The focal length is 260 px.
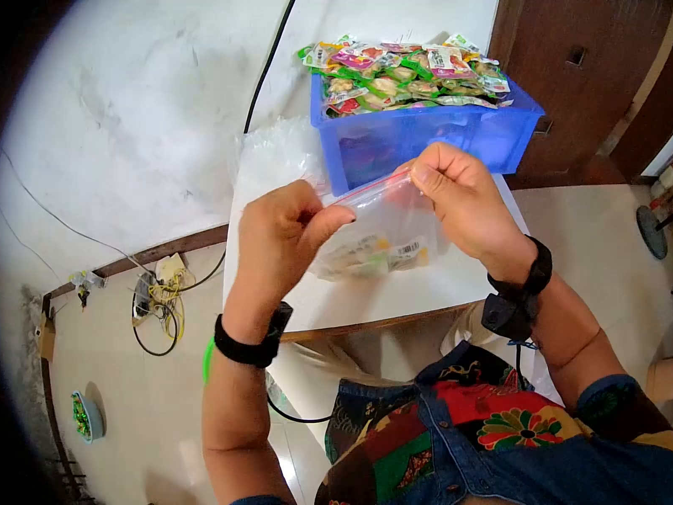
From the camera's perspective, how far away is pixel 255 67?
48.2 cm

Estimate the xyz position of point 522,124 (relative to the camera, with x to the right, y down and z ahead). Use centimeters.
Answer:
(33.1, -24.5, 34.5)

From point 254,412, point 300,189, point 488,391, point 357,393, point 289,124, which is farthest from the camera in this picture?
point 289,124

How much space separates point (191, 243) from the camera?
1.108 m

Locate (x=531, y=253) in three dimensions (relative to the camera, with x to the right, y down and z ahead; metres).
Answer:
(0.165, 0.000, 0.177)

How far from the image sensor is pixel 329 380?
1.407 feet

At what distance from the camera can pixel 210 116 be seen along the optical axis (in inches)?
23.28

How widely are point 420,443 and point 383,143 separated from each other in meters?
0.432

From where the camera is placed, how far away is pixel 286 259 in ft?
0.646

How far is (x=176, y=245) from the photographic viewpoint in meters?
1.110

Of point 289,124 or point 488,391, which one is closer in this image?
point 488,391

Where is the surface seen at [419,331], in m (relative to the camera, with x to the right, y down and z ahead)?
(0.286, 0.279, 0.845)

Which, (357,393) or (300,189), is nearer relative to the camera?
(300,189)

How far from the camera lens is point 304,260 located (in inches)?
8.24

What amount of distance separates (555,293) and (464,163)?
0.163 m

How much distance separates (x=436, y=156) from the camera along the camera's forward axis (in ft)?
0.630

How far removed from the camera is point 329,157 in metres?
0.409

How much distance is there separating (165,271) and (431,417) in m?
1.300

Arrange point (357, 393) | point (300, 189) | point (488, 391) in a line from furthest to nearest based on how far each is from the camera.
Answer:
point (357, 393) > point (488, 391) > point (300, 189)

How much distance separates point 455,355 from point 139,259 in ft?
4.948

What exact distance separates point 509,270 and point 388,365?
2.382ft

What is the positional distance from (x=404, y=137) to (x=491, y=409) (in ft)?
1.379

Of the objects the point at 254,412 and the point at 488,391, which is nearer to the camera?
the point at 254,412
